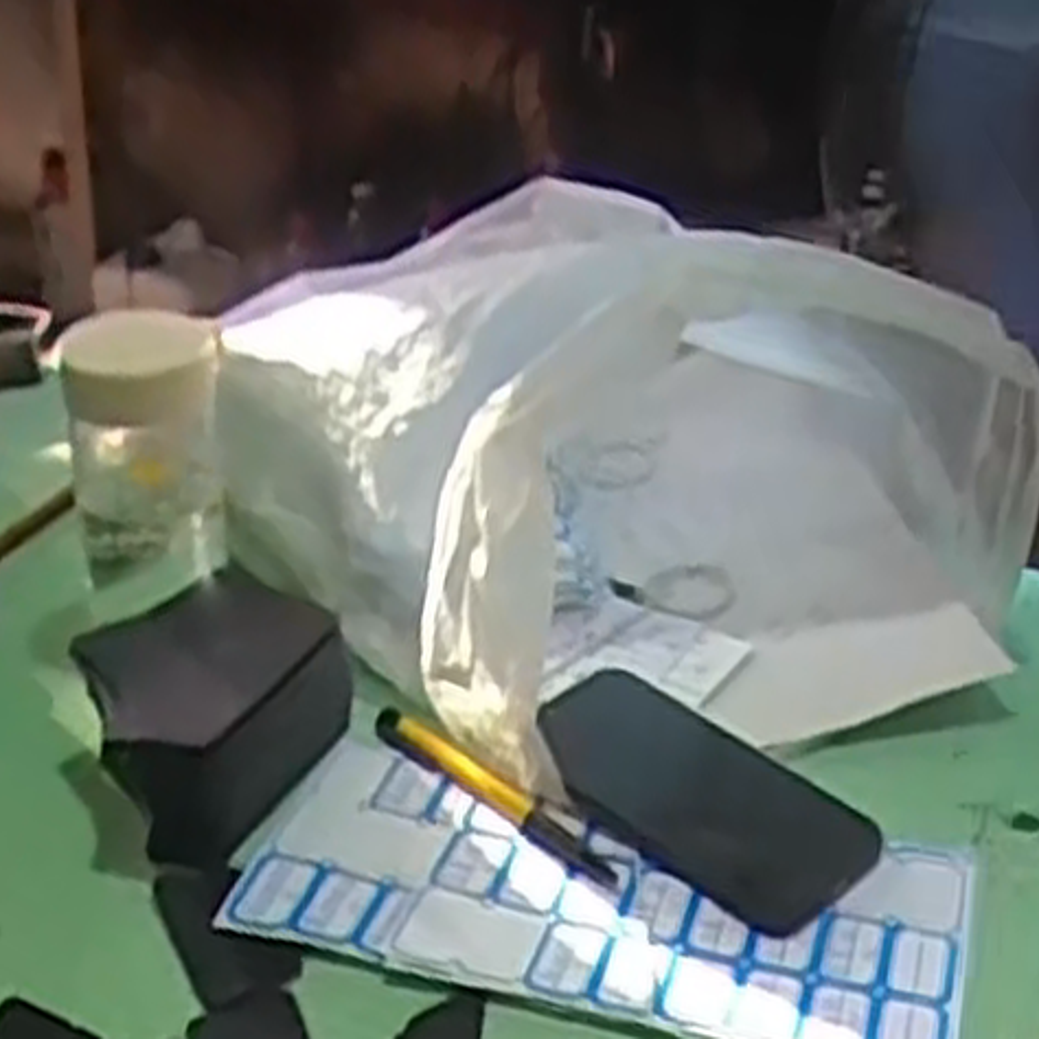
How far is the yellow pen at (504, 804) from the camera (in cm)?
67.3
